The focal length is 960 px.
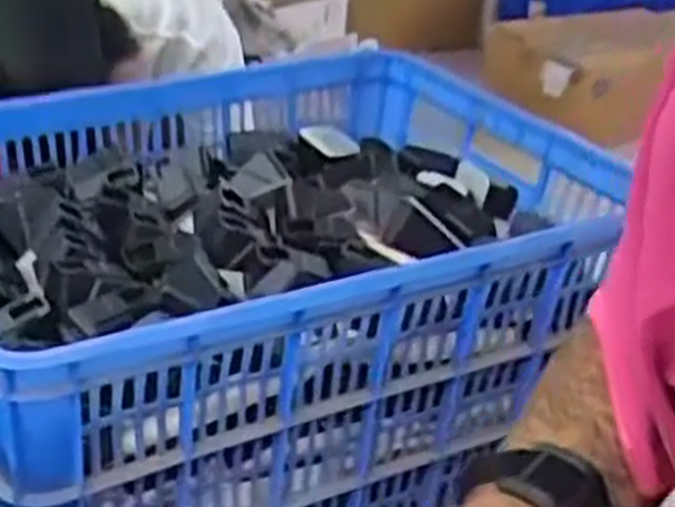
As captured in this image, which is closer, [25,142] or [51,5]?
[25,142]

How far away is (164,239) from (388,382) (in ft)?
0.666

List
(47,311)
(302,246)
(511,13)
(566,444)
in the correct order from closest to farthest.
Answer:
(566,444) < (47,311) < (302,246) < (511,13)

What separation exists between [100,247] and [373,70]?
415 millimetres

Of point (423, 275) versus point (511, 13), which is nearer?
point (423, 275)

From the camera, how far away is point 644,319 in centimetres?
35.9

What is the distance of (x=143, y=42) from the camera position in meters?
1.107

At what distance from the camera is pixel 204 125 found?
3.738ft

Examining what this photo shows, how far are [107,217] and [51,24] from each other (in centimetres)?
35.2

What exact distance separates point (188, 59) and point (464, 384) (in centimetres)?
55.8

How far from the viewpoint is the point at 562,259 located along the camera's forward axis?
0.759 metres

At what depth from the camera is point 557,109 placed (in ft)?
8.090

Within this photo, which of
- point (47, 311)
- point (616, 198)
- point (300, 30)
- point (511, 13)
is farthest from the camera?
point (511, 13)

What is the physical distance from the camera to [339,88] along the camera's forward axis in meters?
1.016

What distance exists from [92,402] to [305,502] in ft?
0.728

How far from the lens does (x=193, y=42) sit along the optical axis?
3.685 ft

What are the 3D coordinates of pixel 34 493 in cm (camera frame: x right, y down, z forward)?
(-19.2, 15.2, 58.3)

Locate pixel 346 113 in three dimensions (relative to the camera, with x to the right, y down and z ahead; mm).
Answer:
(7, -147, 1032)

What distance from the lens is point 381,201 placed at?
844 mm

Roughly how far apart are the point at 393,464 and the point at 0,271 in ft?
1.154

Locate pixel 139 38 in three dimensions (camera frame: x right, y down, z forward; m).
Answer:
(-0.227, -0.246, 1.097)

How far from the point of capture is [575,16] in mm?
2776

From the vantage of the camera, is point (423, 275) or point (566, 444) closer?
point (566, 444)
